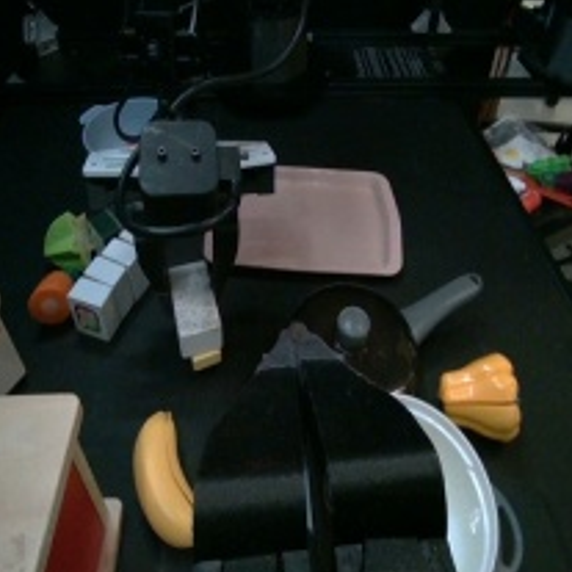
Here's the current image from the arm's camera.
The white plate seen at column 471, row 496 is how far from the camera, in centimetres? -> 27.5 cm
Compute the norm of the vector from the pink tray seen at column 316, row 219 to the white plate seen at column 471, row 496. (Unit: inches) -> 11.4 in
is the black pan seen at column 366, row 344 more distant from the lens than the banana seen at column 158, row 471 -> yes
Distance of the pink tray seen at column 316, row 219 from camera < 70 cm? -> yes
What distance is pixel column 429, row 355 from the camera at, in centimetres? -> 40.0 cm
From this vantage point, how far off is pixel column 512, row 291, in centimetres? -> 44.6 cm
